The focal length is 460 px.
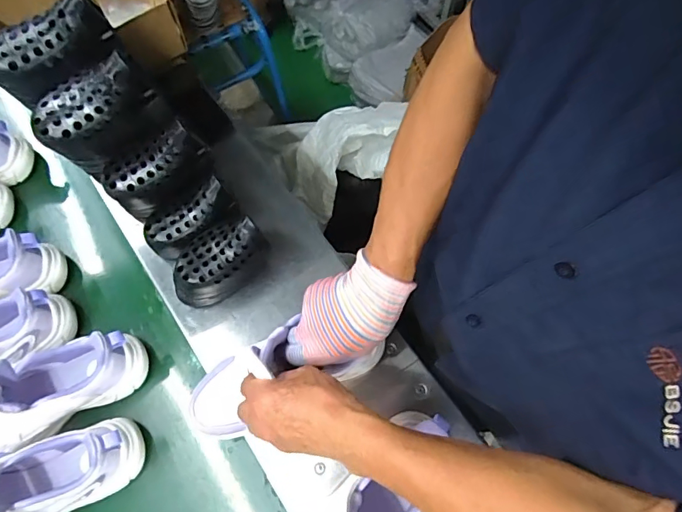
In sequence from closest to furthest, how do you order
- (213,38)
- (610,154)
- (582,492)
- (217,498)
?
(610,154), (582,492), (217,498), (213,38)

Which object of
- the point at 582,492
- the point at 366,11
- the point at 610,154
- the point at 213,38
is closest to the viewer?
the point at 610,154

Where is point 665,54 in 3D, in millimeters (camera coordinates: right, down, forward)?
(131, -82, 189)

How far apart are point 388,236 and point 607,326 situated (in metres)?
0.206

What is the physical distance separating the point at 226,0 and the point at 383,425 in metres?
1.081

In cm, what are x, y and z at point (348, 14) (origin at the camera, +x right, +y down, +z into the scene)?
(2.1, -79.4, 150.6)

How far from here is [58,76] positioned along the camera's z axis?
0.564 meters

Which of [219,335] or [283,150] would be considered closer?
[219,335]

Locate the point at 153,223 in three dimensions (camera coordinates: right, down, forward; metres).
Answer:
(-0.249, -0.043, 0.594)

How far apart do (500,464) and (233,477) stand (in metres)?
0.368

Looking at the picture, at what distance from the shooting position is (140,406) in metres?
0.600

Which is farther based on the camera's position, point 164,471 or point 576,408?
point 164,471

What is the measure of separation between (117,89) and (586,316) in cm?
52.8

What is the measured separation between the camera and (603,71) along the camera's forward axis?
0.734ft

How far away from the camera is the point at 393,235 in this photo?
431 mm

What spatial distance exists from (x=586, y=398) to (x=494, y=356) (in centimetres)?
8.8

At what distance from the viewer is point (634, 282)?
0.240 metres

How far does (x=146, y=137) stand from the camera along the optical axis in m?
0.612

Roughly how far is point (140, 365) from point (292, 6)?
63.25 inches

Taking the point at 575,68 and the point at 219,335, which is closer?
the point at 575,68

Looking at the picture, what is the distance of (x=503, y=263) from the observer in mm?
320

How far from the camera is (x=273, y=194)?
713mm

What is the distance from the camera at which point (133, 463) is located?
21.44 inches
